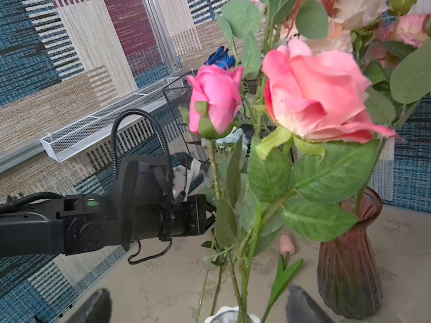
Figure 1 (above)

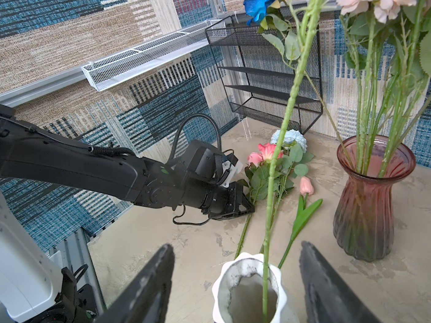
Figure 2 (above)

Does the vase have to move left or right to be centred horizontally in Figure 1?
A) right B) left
B
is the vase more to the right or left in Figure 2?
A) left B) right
B
